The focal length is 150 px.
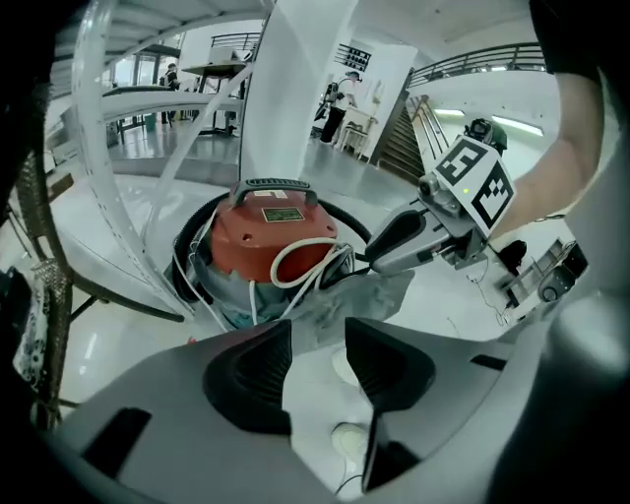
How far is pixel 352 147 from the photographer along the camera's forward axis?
7.425ft

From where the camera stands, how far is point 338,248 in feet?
0.722

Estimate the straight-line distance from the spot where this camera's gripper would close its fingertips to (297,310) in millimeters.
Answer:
99

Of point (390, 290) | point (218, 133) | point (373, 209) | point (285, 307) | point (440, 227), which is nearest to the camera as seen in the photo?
point (440, 227)

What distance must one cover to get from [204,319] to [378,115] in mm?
3037

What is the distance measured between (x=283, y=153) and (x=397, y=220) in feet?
1.475

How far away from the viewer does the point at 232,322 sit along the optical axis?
347 mm

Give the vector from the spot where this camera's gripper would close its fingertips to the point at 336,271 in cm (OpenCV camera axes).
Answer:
(2.2, -2.0, 11.1)

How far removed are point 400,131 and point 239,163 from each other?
152.80 inches

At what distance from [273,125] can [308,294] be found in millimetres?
517

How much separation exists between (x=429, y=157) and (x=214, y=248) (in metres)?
3.891

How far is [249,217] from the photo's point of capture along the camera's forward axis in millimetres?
193

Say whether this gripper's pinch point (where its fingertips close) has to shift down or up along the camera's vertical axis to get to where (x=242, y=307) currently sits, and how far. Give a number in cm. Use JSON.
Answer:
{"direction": "down", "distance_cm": 3.7}

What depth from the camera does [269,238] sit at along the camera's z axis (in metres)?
0.171

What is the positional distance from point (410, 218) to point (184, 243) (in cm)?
45.0

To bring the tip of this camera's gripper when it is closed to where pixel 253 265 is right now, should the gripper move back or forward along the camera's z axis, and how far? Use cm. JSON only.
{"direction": "forward", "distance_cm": 6.4}

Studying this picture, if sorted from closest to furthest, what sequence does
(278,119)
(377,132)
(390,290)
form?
1. (390,290)
2. (278,119)
3. (377,132)

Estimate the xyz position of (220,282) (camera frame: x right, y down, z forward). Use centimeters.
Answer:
(-14.1, 5.0, 19.7)

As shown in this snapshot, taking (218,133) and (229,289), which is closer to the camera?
(229,289)

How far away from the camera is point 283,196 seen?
0.271 meters

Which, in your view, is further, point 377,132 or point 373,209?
point 377,132

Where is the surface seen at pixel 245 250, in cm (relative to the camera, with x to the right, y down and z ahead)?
(-8.1, 0.2, 16.1)

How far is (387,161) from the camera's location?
2285mm

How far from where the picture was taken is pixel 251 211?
0.676 feet

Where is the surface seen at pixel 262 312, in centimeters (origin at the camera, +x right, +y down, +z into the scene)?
(-8.5, 10.1, 21.7)

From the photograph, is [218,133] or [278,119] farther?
[218,133]

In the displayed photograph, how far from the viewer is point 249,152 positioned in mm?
448
